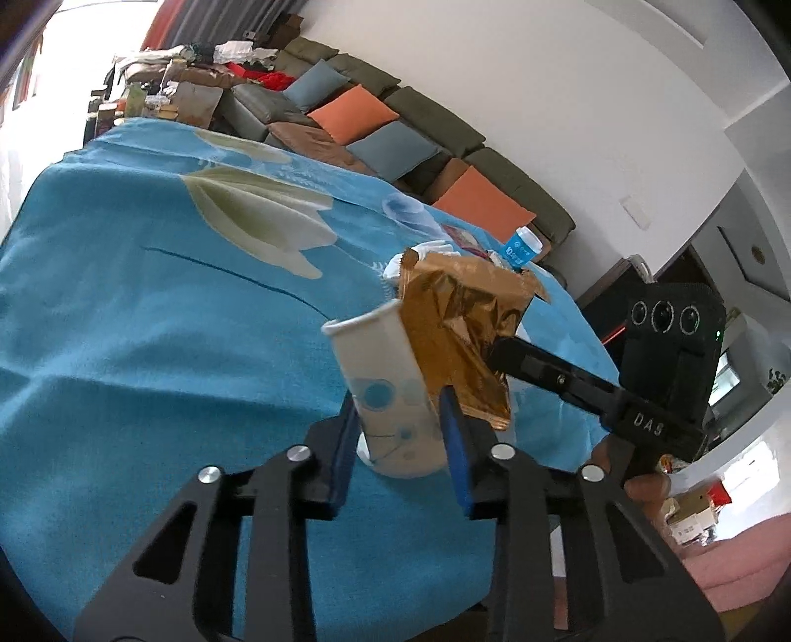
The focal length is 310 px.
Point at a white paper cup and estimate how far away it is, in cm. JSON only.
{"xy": [381, 381], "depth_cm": 10.5}
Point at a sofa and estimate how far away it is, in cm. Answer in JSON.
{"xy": [438, 118], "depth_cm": 161.8}
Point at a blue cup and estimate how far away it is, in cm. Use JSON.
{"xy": [522, 247], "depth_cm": 55.7}
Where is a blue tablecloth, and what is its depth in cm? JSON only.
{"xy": [149, 321], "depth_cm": 10.4}
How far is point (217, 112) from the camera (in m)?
1.54
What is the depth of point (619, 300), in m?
1.41
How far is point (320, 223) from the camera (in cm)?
24.1
